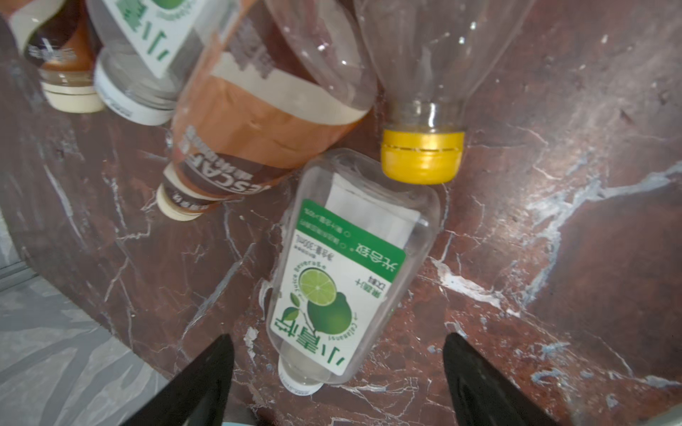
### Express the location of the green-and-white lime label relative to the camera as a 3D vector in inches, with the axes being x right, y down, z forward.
0.1, 1.2, 4.6

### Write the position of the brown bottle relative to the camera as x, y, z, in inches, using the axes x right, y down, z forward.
-1.5, -0.9, 3.6

